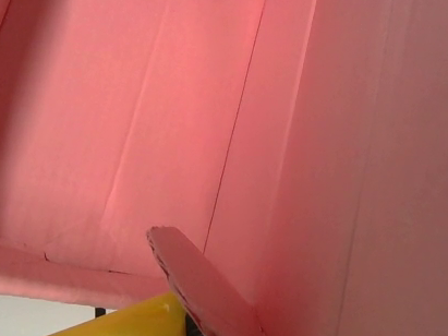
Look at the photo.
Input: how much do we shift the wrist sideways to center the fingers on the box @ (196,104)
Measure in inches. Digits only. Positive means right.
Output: -0.8
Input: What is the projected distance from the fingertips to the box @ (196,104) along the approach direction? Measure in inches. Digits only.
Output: 4.1
